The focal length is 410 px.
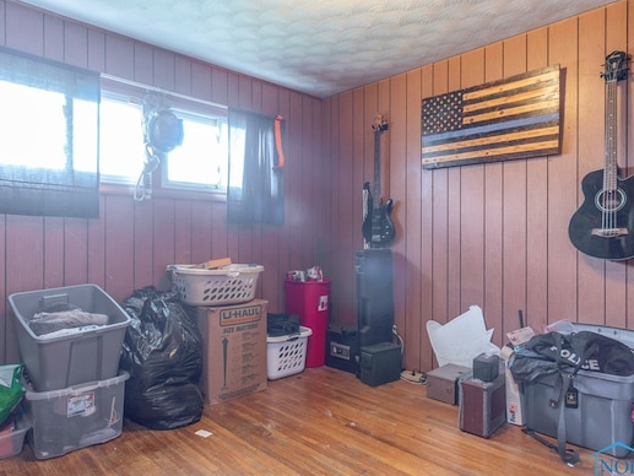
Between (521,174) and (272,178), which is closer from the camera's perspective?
(521,174)

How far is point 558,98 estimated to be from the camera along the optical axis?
2.41m

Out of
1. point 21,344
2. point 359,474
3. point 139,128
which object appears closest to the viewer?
point 359,474

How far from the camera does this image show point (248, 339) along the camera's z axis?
9.19 feet

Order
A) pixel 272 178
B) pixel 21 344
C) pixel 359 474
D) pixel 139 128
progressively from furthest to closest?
pixel 272 178
pixel 139 128
pixel 21 344
pixel 359 474

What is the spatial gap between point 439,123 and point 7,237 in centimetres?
285

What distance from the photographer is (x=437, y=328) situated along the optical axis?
3.02 meters

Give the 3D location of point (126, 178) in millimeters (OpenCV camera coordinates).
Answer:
(-1282, -403, 2804)

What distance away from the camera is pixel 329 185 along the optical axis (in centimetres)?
387

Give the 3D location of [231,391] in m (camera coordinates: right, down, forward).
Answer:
(-0.56, 1.02, 2.71)

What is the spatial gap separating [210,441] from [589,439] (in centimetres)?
194

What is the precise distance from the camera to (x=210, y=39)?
2.73 metres

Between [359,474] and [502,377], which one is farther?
[502,377]

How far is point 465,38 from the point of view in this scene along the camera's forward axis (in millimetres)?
2647

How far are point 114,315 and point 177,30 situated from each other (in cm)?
180

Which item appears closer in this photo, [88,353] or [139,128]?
[88,353]

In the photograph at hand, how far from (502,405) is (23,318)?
105 inches

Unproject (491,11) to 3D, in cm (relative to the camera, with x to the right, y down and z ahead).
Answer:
(101, -131, 231)

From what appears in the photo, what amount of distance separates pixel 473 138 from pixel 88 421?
113 inches

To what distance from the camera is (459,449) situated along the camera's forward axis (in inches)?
79.9

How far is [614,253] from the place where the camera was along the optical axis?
214 cm

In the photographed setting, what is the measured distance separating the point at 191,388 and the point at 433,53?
2.74 metres

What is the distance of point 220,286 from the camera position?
2.72 meters
